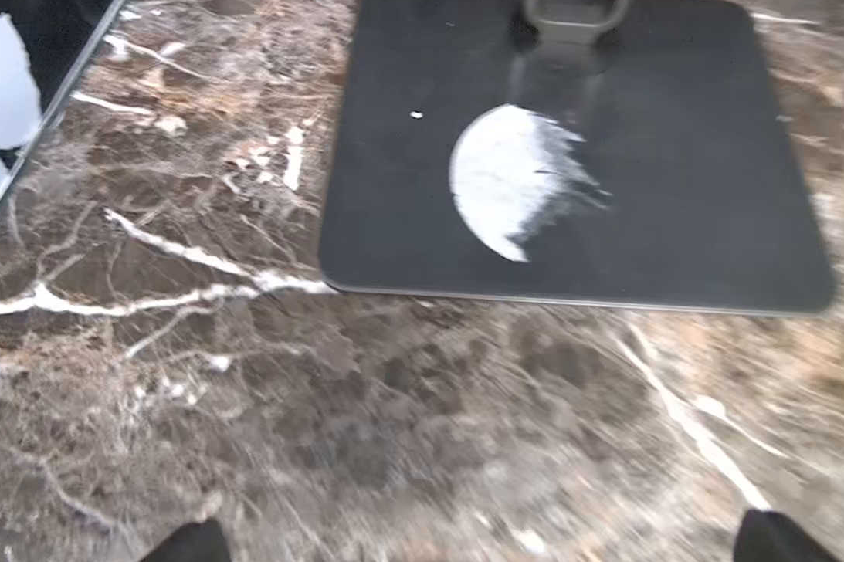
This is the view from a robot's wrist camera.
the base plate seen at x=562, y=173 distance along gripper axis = 19.8 centimeters.
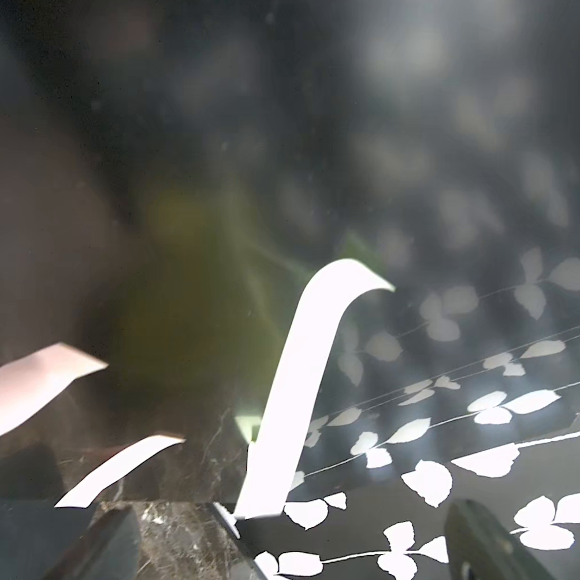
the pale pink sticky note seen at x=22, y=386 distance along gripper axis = 4.0 centimeters.
